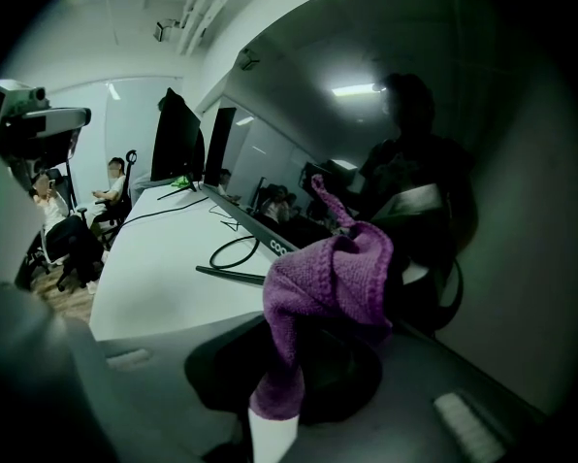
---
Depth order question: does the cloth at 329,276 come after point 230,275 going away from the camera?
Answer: No.
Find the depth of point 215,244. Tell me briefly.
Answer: Maybe 32.2 cm.
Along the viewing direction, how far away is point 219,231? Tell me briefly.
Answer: I'd say 38.2 cm.
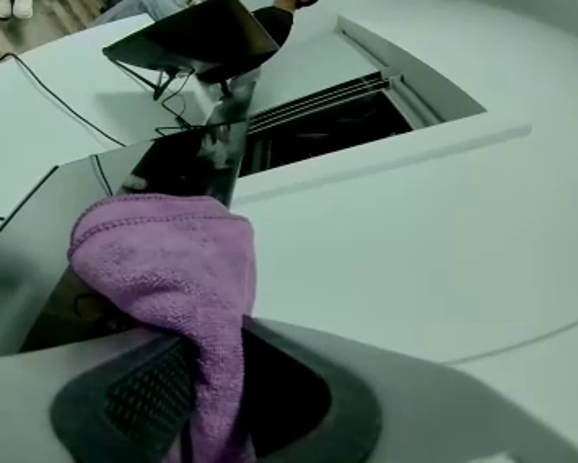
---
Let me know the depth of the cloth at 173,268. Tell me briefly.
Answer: Somewhere near 9.3 cm.
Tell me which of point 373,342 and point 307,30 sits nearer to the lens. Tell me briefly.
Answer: Point 373,342.
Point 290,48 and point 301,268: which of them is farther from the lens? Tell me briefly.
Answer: That's point 290,48.
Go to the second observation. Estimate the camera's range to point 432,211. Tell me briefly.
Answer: Estimated at 54.6 cm.
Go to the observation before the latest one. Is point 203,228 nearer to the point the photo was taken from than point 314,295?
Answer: No.
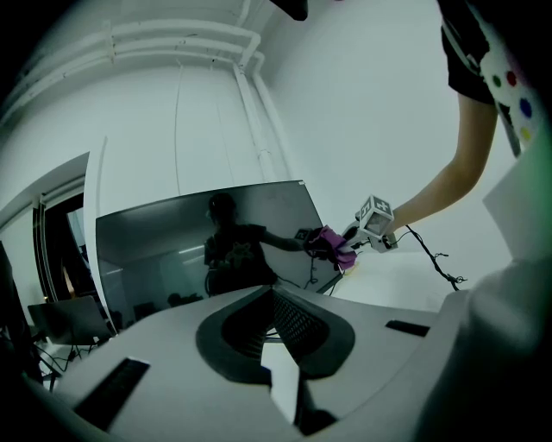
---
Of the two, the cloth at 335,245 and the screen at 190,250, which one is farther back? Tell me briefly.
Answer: The cloth.
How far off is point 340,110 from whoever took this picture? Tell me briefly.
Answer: The camera is 65.1 cm from point 340,110.
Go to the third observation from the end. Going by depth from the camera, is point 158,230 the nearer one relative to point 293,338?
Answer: No.
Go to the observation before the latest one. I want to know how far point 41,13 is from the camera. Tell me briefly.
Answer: Point 41,13 sits about 64.0 cm away.
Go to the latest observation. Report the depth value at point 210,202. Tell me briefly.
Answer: Somewhere near 29.5 cm.
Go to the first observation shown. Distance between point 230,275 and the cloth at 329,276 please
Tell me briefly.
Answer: Straight line: 20.5 cm.
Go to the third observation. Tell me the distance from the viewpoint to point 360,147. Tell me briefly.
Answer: Depth: 64.2 cm.
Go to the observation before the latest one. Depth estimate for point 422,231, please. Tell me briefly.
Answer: Roughly 52.9 cm.
